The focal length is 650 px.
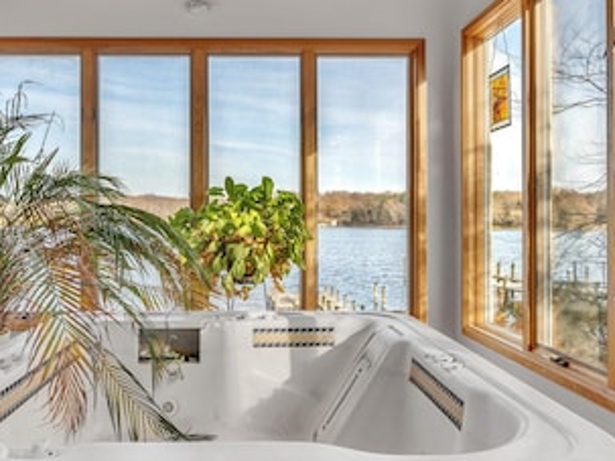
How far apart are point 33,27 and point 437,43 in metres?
2.46

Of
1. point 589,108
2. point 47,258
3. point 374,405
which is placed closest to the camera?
point 47,258

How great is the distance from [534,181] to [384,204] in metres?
1.21

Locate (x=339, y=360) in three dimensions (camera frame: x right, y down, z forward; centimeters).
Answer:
(12, 51, 260)

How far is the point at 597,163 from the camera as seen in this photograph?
2567 mm

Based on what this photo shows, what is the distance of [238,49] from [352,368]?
2249mm

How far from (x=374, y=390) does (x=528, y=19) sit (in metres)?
1.90

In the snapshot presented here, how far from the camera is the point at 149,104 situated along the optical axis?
3959mm

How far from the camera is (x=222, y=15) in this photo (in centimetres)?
390

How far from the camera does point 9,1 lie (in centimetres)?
376

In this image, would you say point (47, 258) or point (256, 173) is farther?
point (256, 173)

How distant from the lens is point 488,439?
1.42 metres

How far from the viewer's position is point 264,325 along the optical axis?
2644 mm

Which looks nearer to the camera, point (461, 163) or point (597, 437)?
point (597, 437)

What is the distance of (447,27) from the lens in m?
4.03

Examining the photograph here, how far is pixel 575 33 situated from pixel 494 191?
42.6 inches

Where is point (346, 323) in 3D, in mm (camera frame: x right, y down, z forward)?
(148, 374, 2653)

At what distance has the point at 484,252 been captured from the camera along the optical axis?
3.80m

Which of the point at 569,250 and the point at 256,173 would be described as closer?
the point at 569,250

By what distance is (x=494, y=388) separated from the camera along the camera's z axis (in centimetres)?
151

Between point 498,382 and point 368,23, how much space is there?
2.92 m

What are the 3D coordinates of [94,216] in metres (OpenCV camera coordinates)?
(-0.59, -0.04, 1.76)

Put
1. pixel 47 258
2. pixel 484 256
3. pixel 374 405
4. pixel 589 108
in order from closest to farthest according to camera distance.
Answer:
pixel 47 258
pixel 374 405
pixel 589 108
pixel 484 256
